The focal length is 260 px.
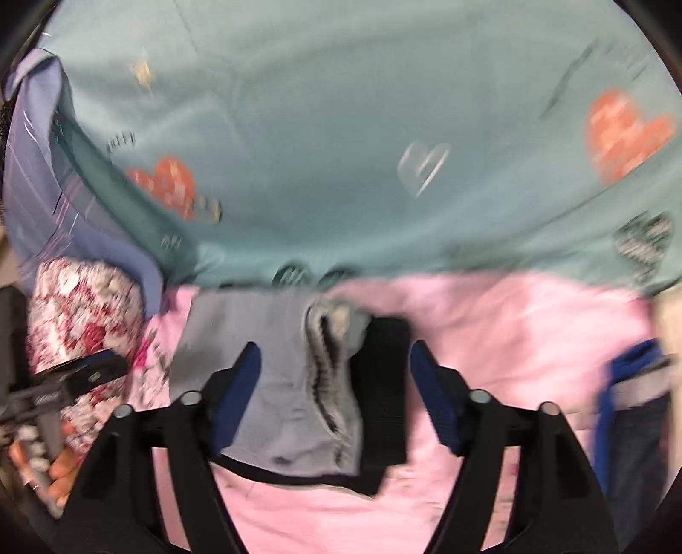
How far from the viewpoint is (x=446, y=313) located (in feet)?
0.924

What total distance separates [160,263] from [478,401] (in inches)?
19.95

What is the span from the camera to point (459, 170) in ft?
0.701

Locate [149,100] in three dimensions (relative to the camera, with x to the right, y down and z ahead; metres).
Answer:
(-0.205, -0.195, 0.178)

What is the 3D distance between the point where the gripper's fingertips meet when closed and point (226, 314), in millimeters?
143

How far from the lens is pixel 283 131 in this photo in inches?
8.51

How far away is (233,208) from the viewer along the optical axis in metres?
0.319

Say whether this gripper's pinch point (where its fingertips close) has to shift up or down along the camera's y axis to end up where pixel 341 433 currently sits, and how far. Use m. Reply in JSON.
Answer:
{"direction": "down", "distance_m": 0.057}

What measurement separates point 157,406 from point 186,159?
38.2 centimetres

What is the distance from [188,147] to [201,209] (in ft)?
0.367

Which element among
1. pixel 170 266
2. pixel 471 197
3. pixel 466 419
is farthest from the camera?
pixel 170 266

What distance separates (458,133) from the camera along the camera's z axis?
0.606 ft

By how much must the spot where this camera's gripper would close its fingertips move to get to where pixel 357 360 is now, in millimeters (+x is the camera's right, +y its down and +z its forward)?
(12, 20, 50)

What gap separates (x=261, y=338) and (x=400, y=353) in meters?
0.107

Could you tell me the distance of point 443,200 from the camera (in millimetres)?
245

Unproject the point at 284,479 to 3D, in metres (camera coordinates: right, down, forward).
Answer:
(-0.046, 0.165, 0.170)

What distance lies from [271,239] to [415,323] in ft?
0.724

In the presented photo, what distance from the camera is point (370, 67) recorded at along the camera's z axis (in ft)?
0.507

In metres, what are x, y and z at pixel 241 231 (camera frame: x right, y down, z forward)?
(-0.141, -0.071, 0.359)

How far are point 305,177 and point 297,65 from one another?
0.120m

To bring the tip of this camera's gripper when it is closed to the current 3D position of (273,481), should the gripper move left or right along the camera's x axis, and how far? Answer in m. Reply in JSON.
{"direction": "left", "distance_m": 0.057}

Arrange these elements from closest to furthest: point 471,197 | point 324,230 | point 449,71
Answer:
point 449,71 → point 471,197 → point 324,230

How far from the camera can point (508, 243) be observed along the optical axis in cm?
26.8

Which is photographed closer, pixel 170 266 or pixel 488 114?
pixel 488 114

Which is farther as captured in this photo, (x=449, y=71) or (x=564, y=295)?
(x=564, y=295)

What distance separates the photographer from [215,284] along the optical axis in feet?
1.320
